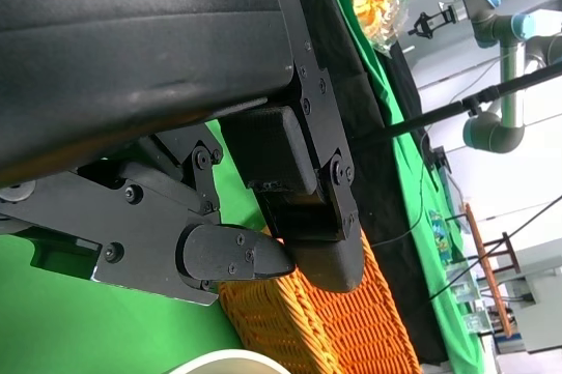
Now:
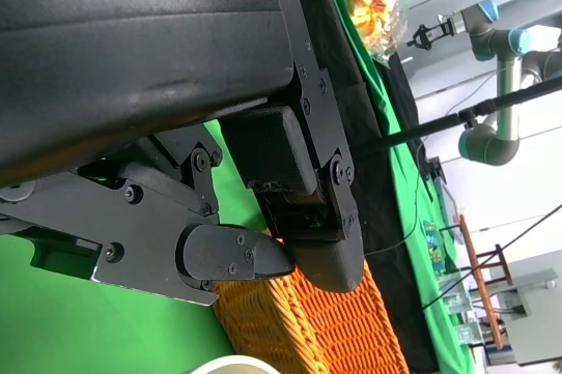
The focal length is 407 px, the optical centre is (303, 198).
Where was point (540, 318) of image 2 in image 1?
[549, 305]
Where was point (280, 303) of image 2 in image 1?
[287, 295]
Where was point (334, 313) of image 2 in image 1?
[341, 304]
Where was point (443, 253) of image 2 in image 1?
[449, 242]
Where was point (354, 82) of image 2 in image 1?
[355, 72]
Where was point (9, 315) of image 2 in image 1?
[16, 312]
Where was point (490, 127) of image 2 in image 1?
[495, 115]
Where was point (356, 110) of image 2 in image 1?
[358, 101]
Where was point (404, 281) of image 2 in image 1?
[411, 271]
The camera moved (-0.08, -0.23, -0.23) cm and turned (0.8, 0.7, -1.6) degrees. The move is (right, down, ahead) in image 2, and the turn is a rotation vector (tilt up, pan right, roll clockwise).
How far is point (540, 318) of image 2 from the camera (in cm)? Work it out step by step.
Same point in image 1: (549, 305)
Lens distortion: small
Corrected for the turn = (549, 305) rotated by (-0.8, -0.7, 1.6) degrees = (540, 317)
Shift in y = 317 - 318 = -1 px, too small to triangulate
Depth by eye: about 136.1 cm
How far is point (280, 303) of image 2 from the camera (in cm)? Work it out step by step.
Same point in image 1: (287, 295)
Lens distortion: small
Corrected for the turn = (287, 295) rotated by (-0.8, -0.7, 1.6) degrees = (279, 301)
Shift in y = 301 - 303 = -2 px, too small to triangulate
Depth by eye: about 28.0 cm
